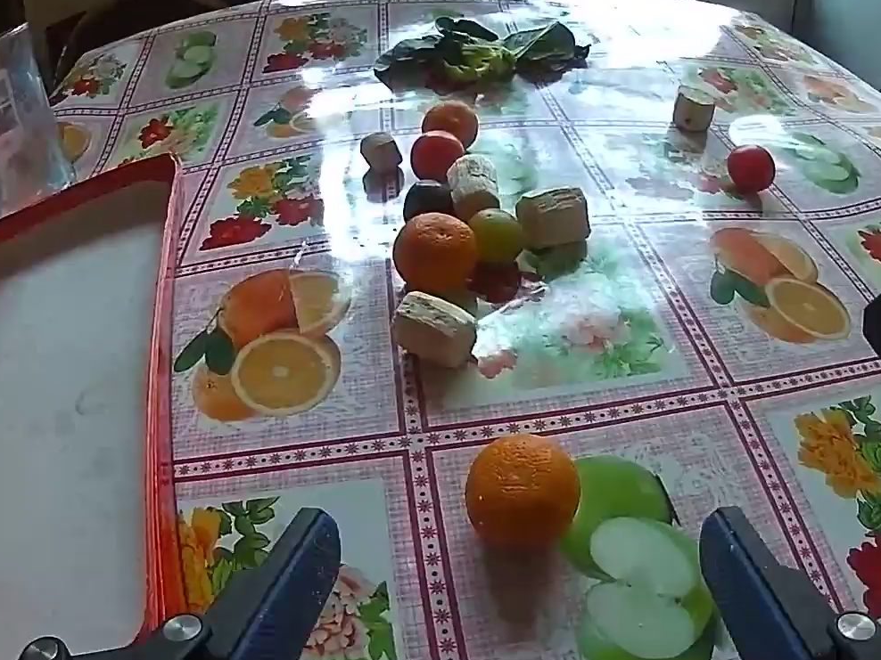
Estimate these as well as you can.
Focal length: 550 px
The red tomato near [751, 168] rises 0.023 meters from the work surface.
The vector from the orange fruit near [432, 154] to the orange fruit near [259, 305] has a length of 0.127 meters.
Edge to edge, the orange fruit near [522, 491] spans 0.033 meters.
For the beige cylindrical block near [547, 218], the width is 0.034 meters.
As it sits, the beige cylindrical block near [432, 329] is 0.023 meters tall.
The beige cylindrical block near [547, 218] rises 0.024 meters from the work surface.
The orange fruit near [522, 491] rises 0.030 meters from the work surface.
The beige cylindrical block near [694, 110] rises 0.028 meters from the work surface.
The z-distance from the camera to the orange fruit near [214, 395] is 0.200 meters.
